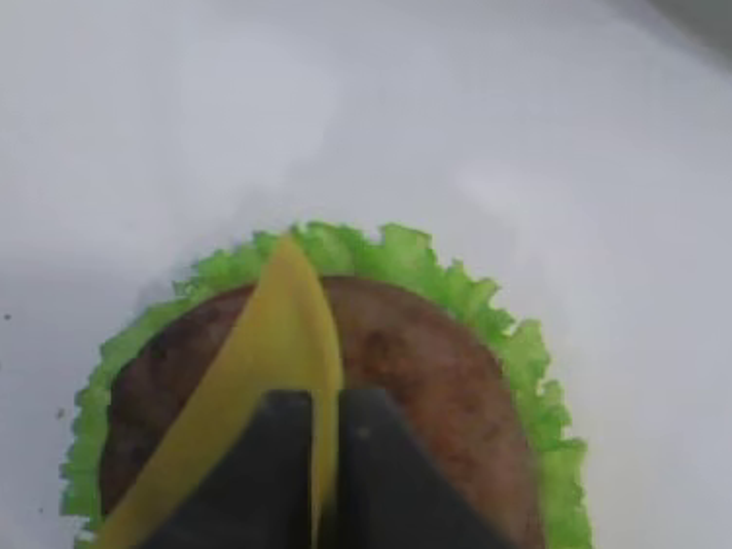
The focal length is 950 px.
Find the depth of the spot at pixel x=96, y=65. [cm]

Approximately 24.8 cm

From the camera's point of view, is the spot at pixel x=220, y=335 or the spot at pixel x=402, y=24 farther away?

The spot at pixel x=402, y=24

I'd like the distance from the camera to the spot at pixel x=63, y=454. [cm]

Approximately 23.9 cm

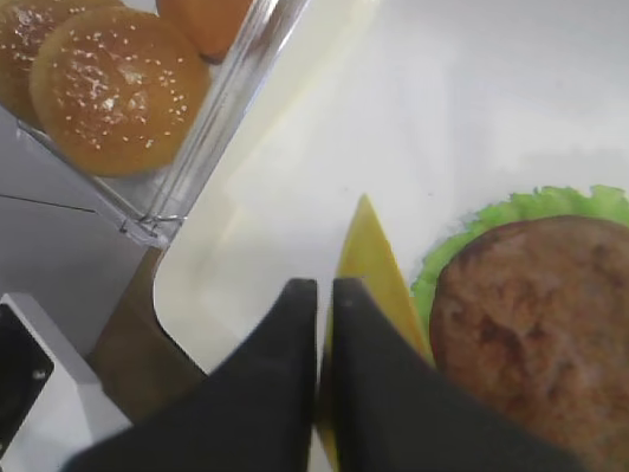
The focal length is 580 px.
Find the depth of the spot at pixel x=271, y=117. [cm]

Approximately 30.8 cm

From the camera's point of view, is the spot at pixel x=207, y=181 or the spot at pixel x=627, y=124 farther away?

The spot at pixel x=207, y=181

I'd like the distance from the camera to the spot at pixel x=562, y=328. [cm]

Approximately 19.6 cm

